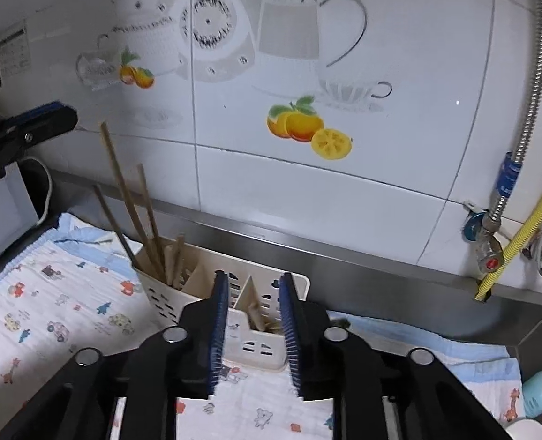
Does this frame include the tiled wall? True or false?
True
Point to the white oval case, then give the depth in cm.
This photo doesn't show any white oval case.
Where in the image can you see the printed cloth?
x=64, y=312
What's the depth to the point at x=117, y=65? Roughly is fine. Reply in plain English.
The point at x=117, y=65 sits about 32 cm away.
